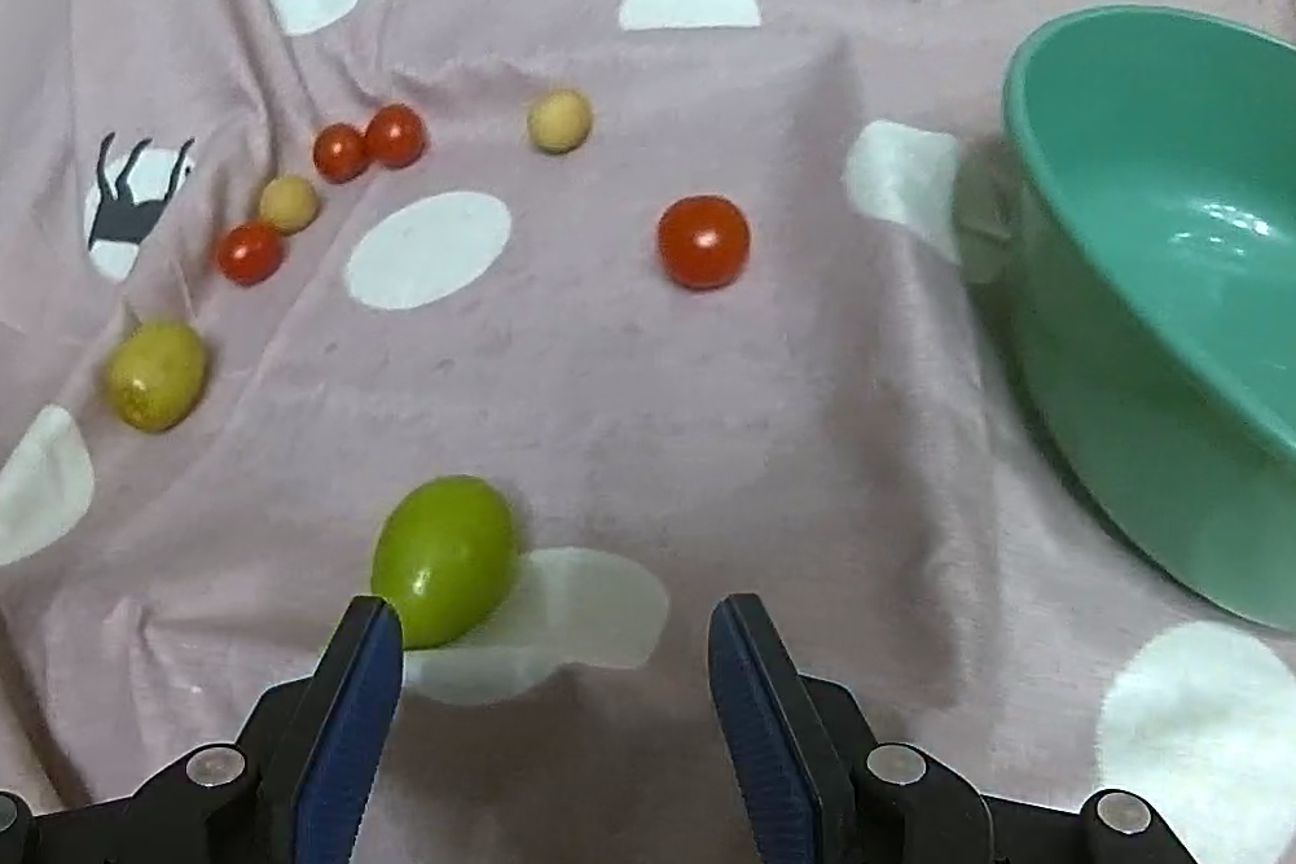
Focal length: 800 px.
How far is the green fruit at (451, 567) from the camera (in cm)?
19.4
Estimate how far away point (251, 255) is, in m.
0.314
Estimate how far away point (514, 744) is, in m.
0.145
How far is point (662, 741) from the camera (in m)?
0.134
